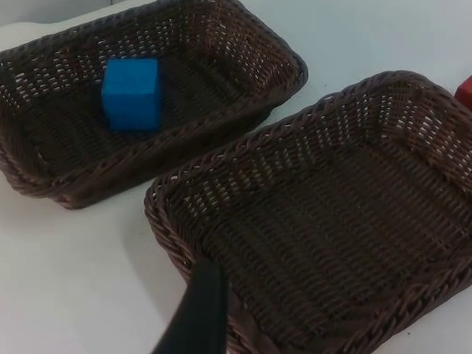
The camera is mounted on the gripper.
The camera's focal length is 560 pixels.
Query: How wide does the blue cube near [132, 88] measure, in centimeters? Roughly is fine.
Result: 5 centimeters
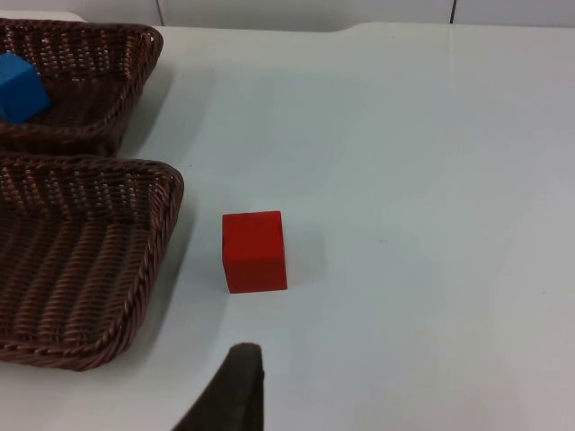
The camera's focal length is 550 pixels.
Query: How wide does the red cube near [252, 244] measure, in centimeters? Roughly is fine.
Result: 5 centimeters
